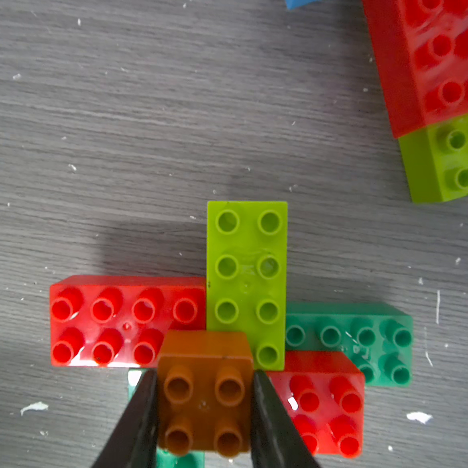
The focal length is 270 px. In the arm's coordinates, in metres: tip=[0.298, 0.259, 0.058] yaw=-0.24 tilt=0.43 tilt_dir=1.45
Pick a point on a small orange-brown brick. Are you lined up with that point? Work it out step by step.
Small orange-brown brick: at (204, 360)
Spot straight below the gripper: (209, 383)
Offset right in the image ≈ -0.001 m
Offset up in the image ≈ 0.012 m
Image right, in the arm's axes = (cos(yaw), sin(yaw)) = (cos(-0.24), sin(-0.24)) = (0.971, -0.238)
Image up, in the arm's axes = (-sin(yaw), cos(yaw)) = (0.238, 0.971)
Move = offset right × image right + offset up × image up = -0.001 × (0.971, -0.238) + 0.012 × (0.238, 0.971) = (0.002, 0.012) m
New position = tip + move = (0.298, 0.259) + (0.002, 0.012) = (0.300, 0.271) m
Distance to move = √(0.002² + 0.012²) = 0.012 m
Lined up (within 0.02 m)? 0.012 < 0.02, so yes
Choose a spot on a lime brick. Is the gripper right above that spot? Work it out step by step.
Lime brick: at (247, 226)
Spot straight below the gripper: (209, 383)
Offset right in the image ≈ 0.014 m
Offset up in the image ≈ 0.052 m
Image right, in the arm's axes = (cos(yaw), sin(yaw)) = (cos(-0.24), sin(-0.24)) = (0.971, -0.238)
Image up, in the arm's axes = (-sin(yaw), cos(yaw)) = (0.238, 0.971)
Move = offset right × image right + offset up × image up = 0.014 × (0.971, -0.238) + 0.052 × (0.238, 0.971) = (0.026, 0.047) m
New position = tip + move = (0.298, 0.259) + (0.026, 0.047) = (0.324, 0.306) m
Distance to move = √(0.026² + 0.047²) = 0.054 m
Lined up (within 0.02 m)? 0.054 ≥ 0.02, so no
